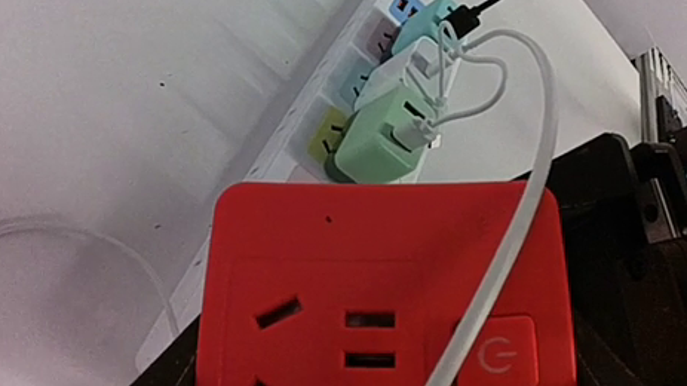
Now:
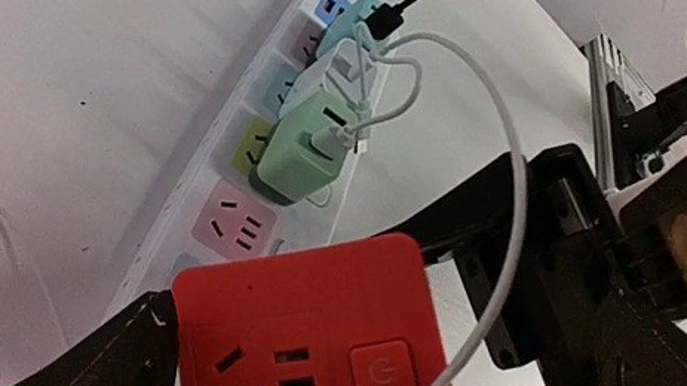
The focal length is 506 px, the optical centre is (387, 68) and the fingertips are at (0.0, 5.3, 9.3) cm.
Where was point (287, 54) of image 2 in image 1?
[362, 48]
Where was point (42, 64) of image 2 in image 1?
[121, 45]
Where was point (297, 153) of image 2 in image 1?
[378, 143]
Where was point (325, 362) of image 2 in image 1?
[415, 335]
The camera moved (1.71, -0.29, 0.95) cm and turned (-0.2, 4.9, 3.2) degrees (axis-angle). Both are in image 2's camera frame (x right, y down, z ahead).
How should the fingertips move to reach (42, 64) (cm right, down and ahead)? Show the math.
Same point in image 1: (121, 45)
Lens distortion: too large to triangulate
Depth ~ 21.3 cm
Right of the camera ~ -17.3 cm
Down from the camera ~ -0.2 cm
Offset = (right, down, depth) - fingertips = (-17.3, -0.2, 21.3) - (0.0, 5.3, 9.3) = (-17.3, -5.5, 12.0) cm
Would closing now pinch that exact spot? no
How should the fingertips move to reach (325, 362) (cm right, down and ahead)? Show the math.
Same point in image 1: (415, 335)
Lens distortion: too large to triangulate
Depth ~ 9.1 cm
Right of the camera ~ -1.3 cm
Down from the camera ~ 6.0 cm
Offset = (right, down, depth) - fingertips = (-1.3, 6.0, 9.1) - (0.0, 5.3, 9.3) = (-1.3, 0.7, -0.2) cm
Would closing now pinch that exact spot? yes
